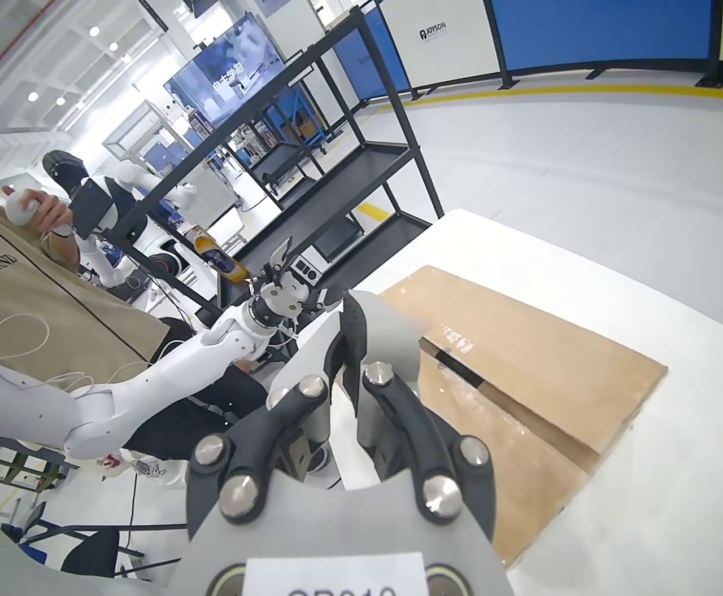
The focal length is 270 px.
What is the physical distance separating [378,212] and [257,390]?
1527mm

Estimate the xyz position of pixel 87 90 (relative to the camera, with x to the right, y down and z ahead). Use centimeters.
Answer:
(-382.6, -305.7, 351.1)

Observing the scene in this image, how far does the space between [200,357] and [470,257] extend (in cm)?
59.1

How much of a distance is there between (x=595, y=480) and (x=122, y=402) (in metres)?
0.717

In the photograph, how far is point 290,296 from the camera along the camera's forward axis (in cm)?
45.2

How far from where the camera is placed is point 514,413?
0.253 m

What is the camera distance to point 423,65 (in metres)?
2.721

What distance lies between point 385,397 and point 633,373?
27.9cm

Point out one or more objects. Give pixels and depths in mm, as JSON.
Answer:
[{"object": "box", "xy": [525, 362], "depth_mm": 268}]

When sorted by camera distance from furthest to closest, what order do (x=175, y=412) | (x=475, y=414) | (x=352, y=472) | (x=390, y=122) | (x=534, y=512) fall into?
1. (x=390, y=122)
2. (x=175, y=412)
3. (x=352, y=472)
4. (x=475, y=414)
5. (x=534, y=512)

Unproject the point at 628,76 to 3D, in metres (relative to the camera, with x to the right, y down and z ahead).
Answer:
(1.815, -1.478, 1.529)

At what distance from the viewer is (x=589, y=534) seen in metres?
0.282

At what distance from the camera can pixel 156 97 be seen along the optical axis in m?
3.697

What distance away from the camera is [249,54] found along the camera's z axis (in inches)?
126.35

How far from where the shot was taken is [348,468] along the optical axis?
0.470m

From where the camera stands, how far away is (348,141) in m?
3.353

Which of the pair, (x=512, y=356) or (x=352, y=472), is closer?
(x=512, y=356)

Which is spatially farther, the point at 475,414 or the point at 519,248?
the point at 519,248
